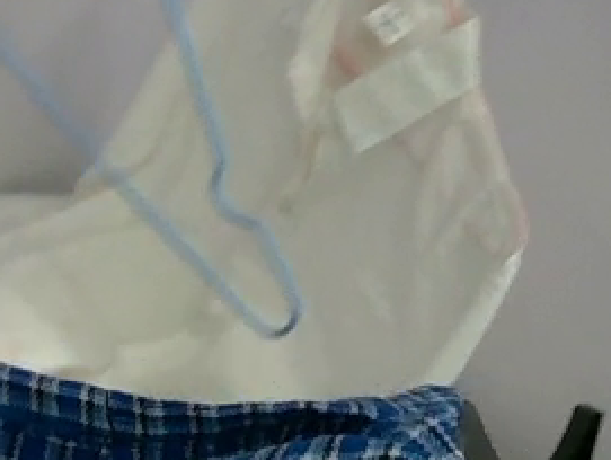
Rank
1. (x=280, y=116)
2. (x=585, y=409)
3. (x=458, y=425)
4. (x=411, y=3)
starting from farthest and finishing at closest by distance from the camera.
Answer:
(x=280, y=116), (x=411, y=3), (x=585, y=409), (x=458, y=425)

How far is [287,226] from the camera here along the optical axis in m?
0.775

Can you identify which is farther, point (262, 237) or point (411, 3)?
point (262, 237)

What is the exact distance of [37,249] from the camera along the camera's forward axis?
0.861 metres

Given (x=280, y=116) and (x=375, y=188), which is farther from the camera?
(x=280, y=116)

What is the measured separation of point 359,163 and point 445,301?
4.89 inches

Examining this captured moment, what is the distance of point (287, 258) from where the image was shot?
784 mm

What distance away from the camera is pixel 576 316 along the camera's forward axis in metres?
0.926

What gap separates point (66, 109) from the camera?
3.171 ft

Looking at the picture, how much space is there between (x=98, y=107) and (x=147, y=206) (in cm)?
15.6

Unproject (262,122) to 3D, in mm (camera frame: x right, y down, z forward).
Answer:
(-34, -89, 767)

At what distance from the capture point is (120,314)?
33.51 inches

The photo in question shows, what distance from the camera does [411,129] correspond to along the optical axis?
0.626m

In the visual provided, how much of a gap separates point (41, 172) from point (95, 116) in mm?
85

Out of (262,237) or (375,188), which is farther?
(262,237)

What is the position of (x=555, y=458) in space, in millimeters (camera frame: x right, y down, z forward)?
(162, 148, 546)

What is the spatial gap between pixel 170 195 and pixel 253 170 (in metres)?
0.138

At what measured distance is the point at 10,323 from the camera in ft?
2.444

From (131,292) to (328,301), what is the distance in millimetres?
219

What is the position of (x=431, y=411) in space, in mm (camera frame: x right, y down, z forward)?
(20, 28, 135)

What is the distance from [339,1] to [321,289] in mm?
232

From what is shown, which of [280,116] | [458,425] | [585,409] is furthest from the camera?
[280,116]

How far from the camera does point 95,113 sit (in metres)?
1.005
